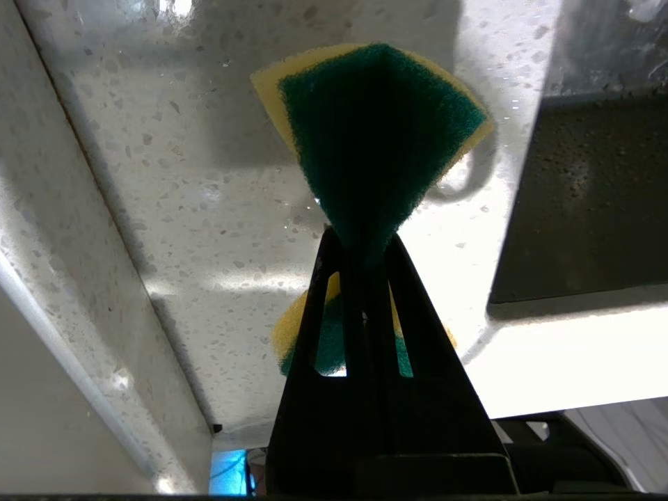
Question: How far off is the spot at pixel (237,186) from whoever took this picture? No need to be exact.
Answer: approximately 16 cm

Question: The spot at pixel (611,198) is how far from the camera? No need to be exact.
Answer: approximately 32 cm

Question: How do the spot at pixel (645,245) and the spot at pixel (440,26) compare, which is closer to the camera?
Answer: the spot at pixel (440,26)

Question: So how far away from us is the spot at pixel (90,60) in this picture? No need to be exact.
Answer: approximately 13 cm

